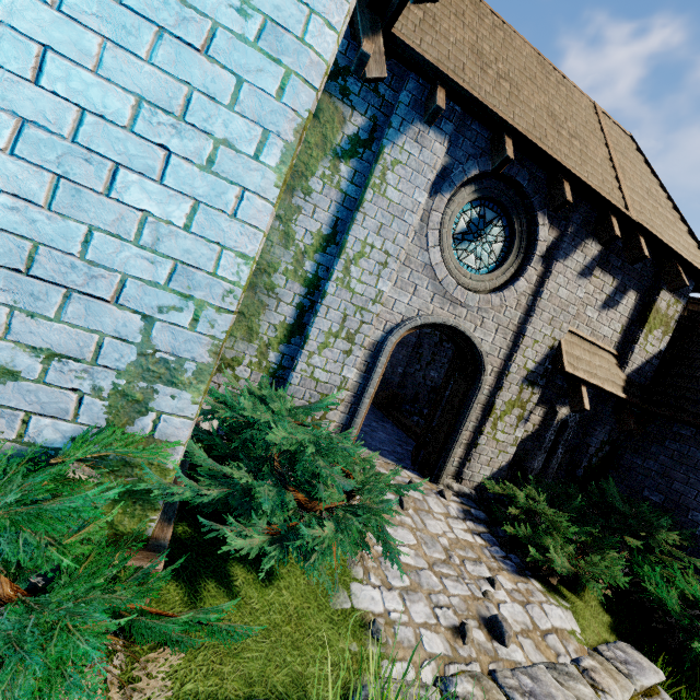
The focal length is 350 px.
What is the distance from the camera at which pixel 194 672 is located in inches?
86.0

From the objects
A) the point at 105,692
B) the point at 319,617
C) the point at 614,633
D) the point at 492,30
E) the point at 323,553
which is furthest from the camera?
the point at 492,30

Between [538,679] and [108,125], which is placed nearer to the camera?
[108,125]

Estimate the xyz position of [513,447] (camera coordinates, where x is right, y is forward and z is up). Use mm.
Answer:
(3267, 6992, -1956)

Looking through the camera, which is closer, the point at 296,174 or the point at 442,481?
the point at 296,174

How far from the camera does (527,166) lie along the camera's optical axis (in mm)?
6070

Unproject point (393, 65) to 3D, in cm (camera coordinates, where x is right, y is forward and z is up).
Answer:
(64, 519, 422)

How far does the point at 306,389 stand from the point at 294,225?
248 centimetres

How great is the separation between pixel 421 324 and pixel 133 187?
188 inches

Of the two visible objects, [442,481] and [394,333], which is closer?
[394,333]

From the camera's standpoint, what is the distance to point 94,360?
6.89 feet

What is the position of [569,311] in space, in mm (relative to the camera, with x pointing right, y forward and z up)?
(4256, 6793, 754)

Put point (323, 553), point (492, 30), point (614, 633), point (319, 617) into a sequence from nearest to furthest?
1. point (323, 553)
2. point (319, 617)
3. point (614, 633)
4. point (492, 30)

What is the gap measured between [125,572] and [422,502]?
4.45 meters

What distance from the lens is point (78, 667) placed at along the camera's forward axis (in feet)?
4.30

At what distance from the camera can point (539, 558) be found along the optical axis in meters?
5.02

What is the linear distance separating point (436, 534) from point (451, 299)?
12.2 feet

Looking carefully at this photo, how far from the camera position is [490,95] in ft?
17.8

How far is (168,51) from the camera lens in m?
1.94

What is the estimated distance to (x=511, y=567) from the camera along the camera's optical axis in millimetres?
5078

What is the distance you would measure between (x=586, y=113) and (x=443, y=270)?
18.1ft

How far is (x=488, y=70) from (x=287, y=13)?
525cm

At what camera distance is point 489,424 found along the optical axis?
264 inches
